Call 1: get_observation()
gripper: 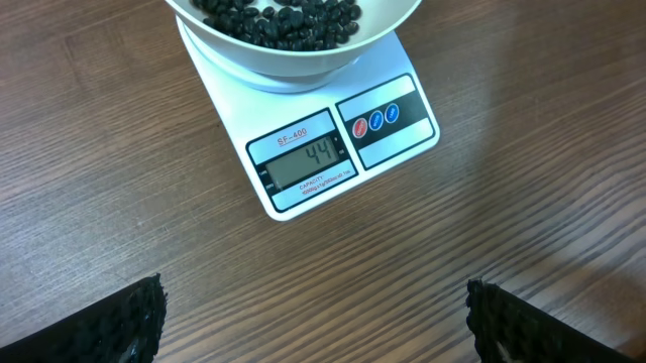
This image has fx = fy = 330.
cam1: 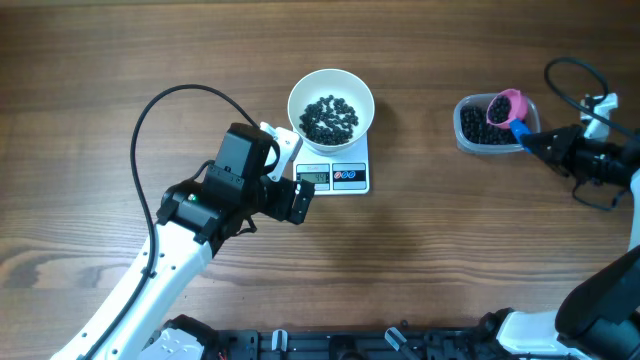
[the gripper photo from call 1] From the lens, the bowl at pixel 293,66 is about seventeen centimetres away.
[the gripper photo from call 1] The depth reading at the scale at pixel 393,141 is twenty-five centimetres.
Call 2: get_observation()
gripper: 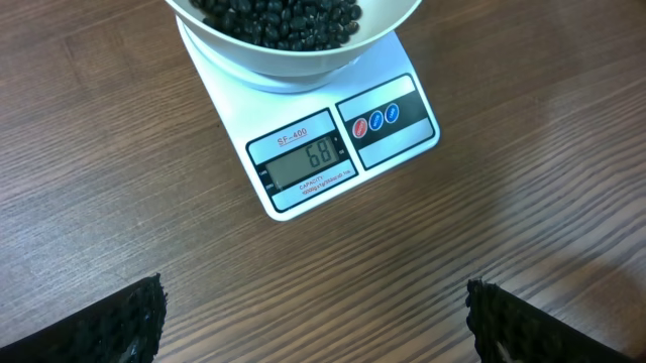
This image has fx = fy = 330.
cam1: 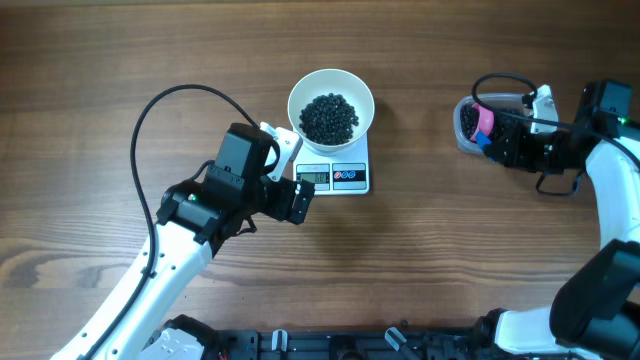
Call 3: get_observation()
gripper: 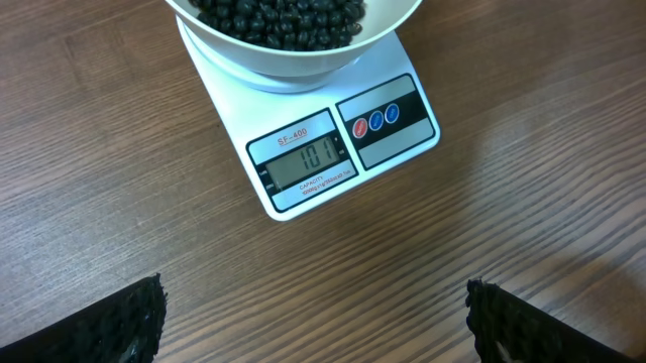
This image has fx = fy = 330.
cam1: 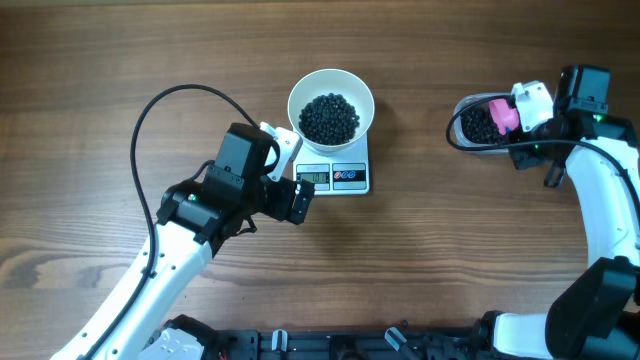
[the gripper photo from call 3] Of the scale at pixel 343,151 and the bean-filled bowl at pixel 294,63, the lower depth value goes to the bean-filled bowl.
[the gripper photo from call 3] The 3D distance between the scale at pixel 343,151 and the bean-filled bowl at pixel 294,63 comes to nine centimetres.
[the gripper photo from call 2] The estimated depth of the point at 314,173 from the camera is twenty-four centimetres.
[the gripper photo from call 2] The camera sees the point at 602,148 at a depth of thirty-one centimetres.
